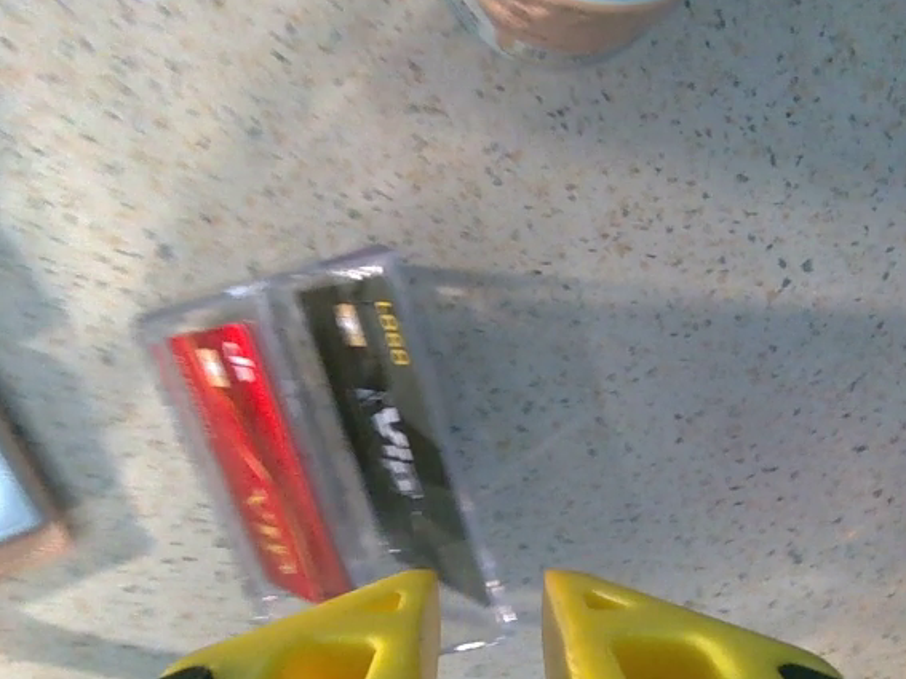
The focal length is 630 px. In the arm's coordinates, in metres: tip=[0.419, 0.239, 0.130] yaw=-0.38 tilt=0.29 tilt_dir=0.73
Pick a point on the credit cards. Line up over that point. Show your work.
Credit cards: pixel (392, 443)
Spot straight below the gripper: (458, 470)
Gap right in the image ≈ -0.015 m
Gap up in the image ≈ 0.004 m
Image right, in the arm's axes = (cos(yaw), sin(yaw)) = (cos(-0.38), sin(-0.38)) = (0.929, -0.371)
Image up, in the arm's axes = (-sin(yaw), cos(yaw)) = (0.371, 0.929)
Move = gap right × image right + gap up × image up = -0.015 × (0.929, -0.371) + 0.004 × (0.371, 0.929) = (-0.012, 0.009) m
Goal = tip + move = (0.419, 0.239) + (-0.012, 0.009) = (0.407, 0.248) m
Distance to move = √((-0.012)² + 0.009²) = 0.015 m
Lined up already (within 0.02 m)? 0.015 < 0.02, so yes
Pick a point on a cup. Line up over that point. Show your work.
Cup: pixel (568, 3)
Spot straight below the gripper: (458, 470)
Gap right in the image ≈ 0.026 m
Gap up in the image ≈ 0.103 m
Image right, in the arm's axes = (cos(yaw), sin(yaw)) = (cos(-0.38), sin(-0.38)) = (0.929, -0.371)
Image up, in the arm's axes = (-sin(yaw), cos(yaw)) = (0.371, 0.929)
Move = gap right × image right + gap up × image up = 0.026 × (0.929, -0.371) + 0.103 × (0.371, 0.929) = (0.062, 0.086) m
Goal = tip + move = (0.419, 0.239) + (0.062, 0.086) = (0.481, 0.325) m
Distance to move = √(0.062² + 0.086²) = 0.106 m
Lined up already (within 0.02 m)? 0.106 ≥ 0.02, so no
